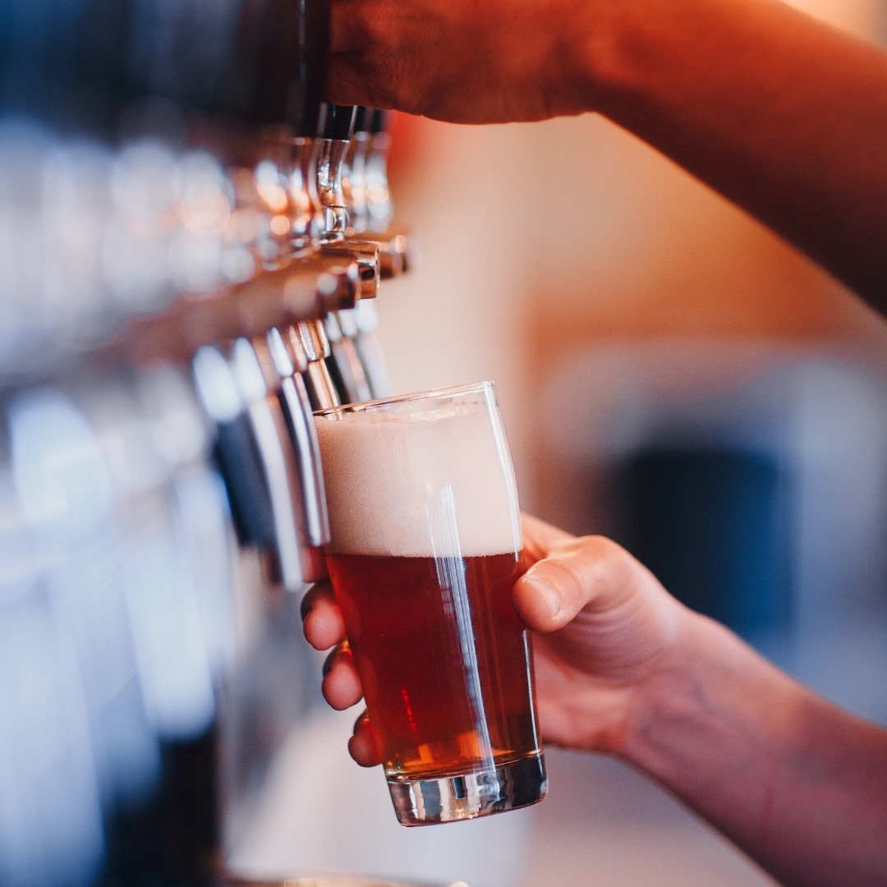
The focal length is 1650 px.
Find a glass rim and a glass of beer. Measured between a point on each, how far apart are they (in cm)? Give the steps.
Glass rim: pixel (409, 398), depth ≈ 58.4 cm
Glass of beer: pixel (435, 599), depth ≈ 57.4 cm
Offset across the image ≈ 7.1 cm
Depth offset = 58.4 - 57.4 = 1.0 cm
Distance = sqrt(offset across the image^2 + depth offset^2) = sqrt(7.1^2 + 1.0^2) = 7.2 cm
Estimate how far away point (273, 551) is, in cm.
54.3
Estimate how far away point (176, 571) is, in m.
0.520
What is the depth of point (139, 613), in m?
0.497
